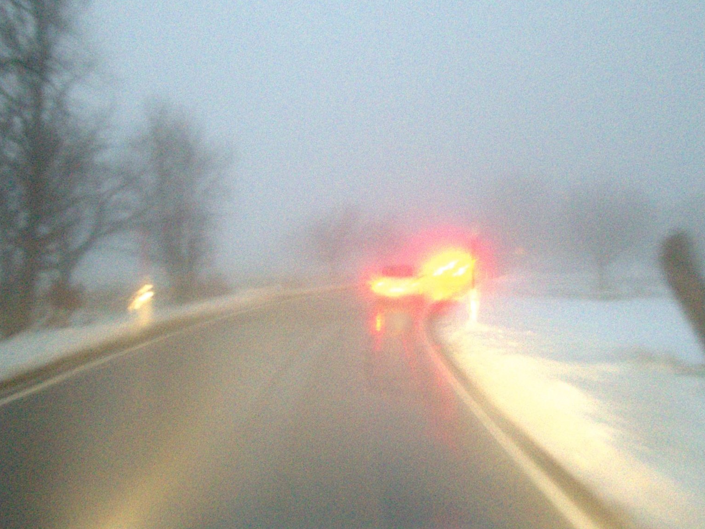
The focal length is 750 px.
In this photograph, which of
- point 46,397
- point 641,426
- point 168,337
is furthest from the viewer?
point 168,337

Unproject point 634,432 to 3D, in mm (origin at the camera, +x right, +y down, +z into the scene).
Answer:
(2342, 1332, 6290)

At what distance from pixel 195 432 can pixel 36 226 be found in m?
10.6

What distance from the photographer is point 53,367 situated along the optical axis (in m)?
10.1

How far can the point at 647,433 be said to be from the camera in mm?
6265

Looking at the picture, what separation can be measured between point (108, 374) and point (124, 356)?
1732 mm

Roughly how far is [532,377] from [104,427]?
4.96 meters

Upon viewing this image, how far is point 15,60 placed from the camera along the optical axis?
10.7 meters

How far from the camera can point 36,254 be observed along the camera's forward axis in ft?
50.0

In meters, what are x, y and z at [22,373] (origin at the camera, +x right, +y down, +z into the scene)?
(-4.31, 1.36, 9.64)

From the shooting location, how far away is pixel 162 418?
23.2ft

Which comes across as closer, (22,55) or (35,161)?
(22,55)

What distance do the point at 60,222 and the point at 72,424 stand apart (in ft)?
41.1

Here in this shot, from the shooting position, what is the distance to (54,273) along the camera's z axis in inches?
709

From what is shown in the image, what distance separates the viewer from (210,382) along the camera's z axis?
357 inches

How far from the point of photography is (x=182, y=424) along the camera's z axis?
6.46m

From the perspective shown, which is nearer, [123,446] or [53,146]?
[123,446]

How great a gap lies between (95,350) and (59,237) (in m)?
4.54

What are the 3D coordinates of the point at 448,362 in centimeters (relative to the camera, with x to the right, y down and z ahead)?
(147, 144, 1158)

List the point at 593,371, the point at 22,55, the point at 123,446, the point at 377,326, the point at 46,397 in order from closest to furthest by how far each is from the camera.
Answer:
the point at 123,446 < the point at 46,397 < the point at 593,371 < the point at 22,55 < the point at 377,326

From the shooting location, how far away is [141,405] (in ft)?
25.3

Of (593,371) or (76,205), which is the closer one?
(593,371)

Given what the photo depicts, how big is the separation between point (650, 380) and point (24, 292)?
1196 cm
